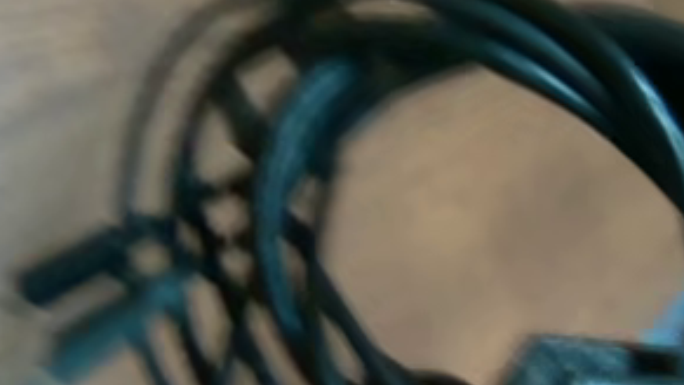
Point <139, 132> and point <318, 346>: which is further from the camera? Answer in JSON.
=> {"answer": "point <139, 132>"}
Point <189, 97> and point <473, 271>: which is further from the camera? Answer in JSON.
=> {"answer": "point <473, 271>"}
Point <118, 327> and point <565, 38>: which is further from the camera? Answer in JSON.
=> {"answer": "point <118, 327>"}
